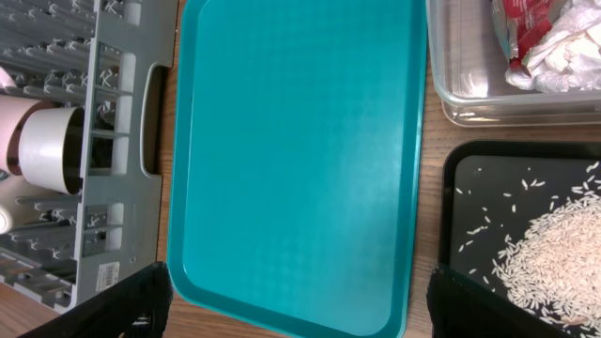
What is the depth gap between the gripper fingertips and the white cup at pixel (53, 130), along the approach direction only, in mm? 271 millimetres or so.
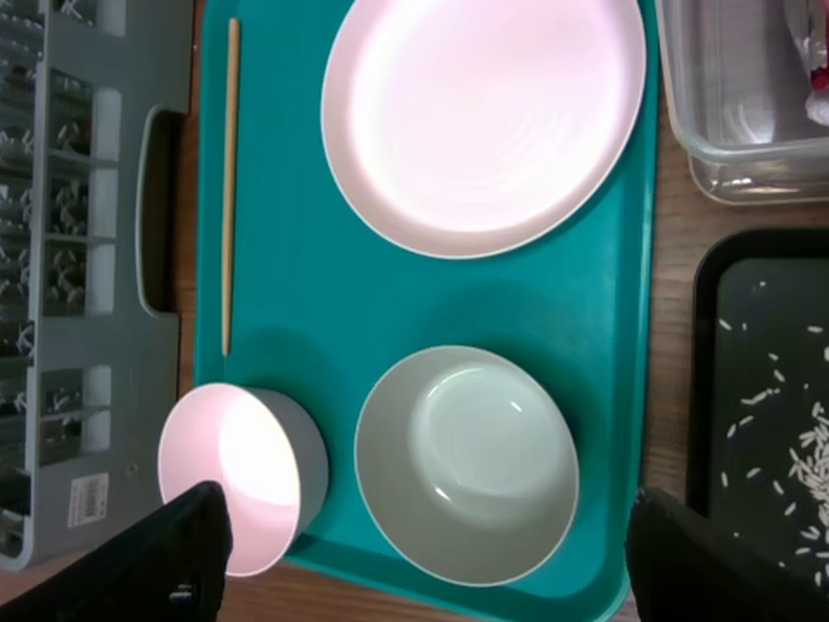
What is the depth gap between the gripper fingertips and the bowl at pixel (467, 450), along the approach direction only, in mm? 187 millimetres or so.
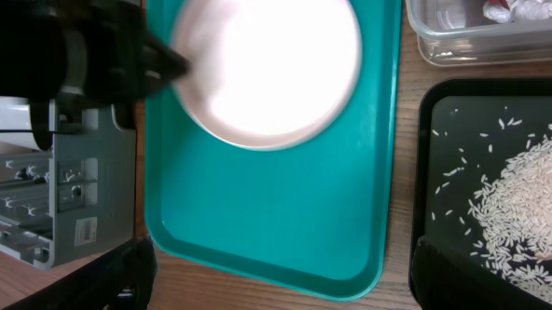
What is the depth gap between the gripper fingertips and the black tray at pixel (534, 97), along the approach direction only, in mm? 157 millimetres or so.
